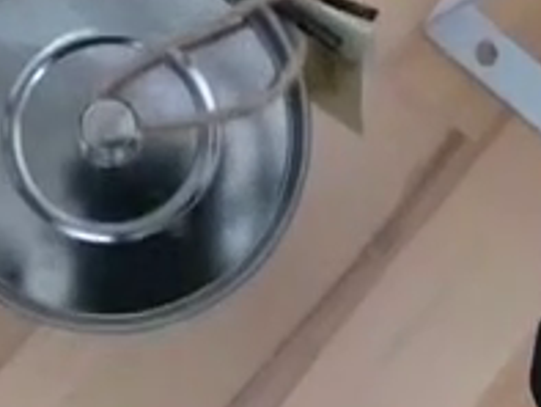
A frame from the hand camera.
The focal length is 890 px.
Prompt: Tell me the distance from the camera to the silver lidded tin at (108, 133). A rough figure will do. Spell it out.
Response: seventeen centimetres

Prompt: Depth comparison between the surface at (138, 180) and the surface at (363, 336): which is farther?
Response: the surface at (363, 336)

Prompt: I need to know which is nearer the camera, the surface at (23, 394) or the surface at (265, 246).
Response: the surface at (265, 246)

